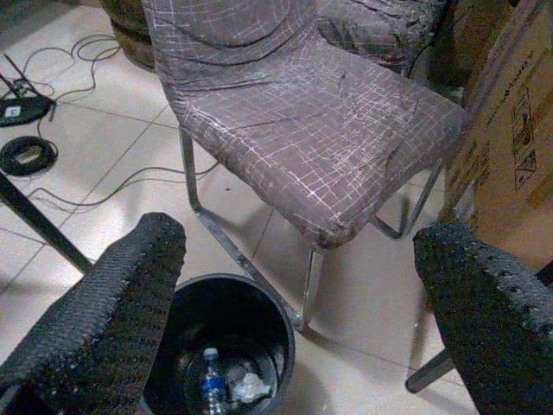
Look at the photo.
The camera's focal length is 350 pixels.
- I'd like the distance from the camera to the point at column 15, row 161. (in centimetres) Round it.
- Approximately 101 centimetres.
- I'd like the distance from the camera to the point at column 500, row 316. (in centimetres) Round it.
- Approximately 7 centimetres.
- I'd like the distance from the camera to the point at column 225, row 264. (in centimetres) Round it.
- Approximately 84 centimetres.
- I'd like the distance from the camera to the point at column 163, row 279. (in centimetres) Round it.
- Approximately 9 centimetres.
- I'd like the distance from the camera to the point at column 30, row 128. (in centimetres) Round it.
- Approximately 115 centimetres.
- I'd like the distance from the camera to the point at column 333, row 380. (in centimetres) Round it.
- Approximately 68 centimetres.
